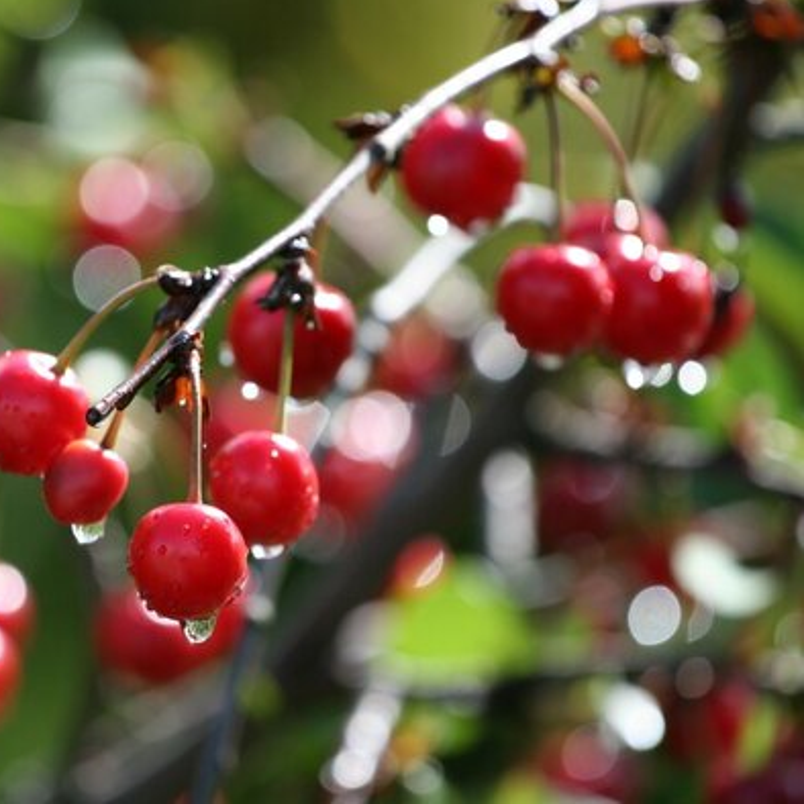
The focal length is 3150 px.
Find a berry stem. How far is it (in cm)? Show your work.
Pixel: (609, 143)
Edge pixels: (564, 70), (649, 243)
Size in pixels = √((649 − 564)² + (243 − 70)²) = 193 px
Physical size ≈ 1.8 cm
Depth = focal length × physical size / size in pixels = 3150 × 1.8 / 193 = 29.4 cm
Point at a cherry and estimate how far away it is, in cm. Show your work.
Pixel: (158, 639)
Edge pixels: (94, 637), (235, 643)
Size in pixels = √((235 − 94)² + (643 − 637)²) = 141 px
Physical size ≈ 1.7 cm
Depth = focal length × physical size / size in pixels = 3150 × 1.7 / 141 = 38.0 cm
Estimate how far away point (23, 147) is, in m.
0.477
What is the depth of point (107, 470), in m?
0.279
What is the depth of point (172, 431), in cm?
42.7
